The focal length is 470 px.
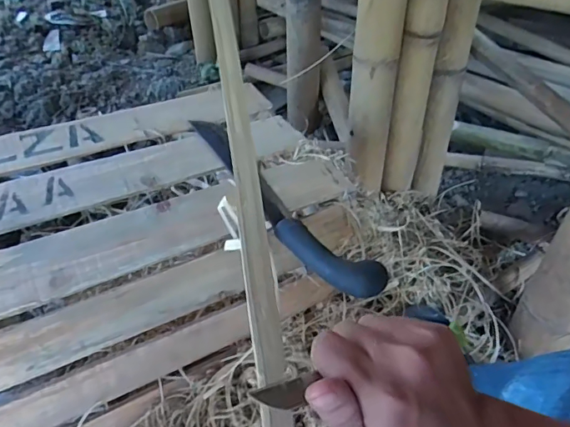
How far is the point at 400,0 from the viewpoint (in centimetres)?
75.8

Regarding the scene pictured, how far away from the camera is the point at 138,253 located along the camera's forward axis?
531mm

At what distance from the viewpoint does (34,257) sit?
20.53 inches

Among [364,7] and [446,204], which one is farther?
[446,204]

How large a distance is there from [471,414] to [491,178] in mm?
1098

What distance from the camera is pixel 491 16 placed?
1565 millimetres

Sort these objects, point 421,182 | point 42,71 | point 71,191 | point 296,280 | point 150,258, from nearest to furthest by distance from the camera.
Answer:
point 150,258
point 71,191
point 296,280
point 421,182
point 42,71

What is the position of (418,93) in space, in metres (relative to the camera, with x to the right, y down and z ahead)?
(0.263, -0.236, 0.920)

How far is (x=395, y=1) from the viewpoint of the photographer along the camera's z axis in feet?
2.465

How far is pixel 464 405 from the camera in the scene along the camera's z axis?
0.253 meters

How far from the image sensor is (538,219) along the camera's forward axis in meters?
1.113

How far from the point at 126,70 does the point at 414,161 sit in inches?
41.82

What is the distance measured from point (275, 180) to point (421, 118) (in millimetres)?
463

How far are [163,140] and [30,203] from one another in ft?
0.667

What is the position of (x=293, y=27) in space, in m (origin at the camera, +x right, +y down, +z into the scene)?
(0.022, -0.487, 1.218)

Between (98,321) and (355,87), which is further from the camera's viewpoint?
(355,87)

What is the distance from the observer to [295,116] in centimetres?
137.5

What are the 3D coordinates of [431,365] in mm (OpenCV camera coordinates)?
(76, 79, 241)

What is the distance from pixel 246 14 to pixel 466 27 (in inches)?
35.92

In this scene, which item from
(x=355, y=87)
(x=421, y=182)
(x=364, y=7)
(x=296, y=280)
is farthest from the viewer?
(x=421, y=182)

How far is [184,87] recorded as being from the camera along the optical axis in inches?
60.05

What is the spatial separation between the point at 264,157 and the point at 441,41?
444 millimetres

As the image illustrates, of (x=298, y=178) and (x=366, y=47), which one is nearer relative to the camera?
(x=298, y=178)
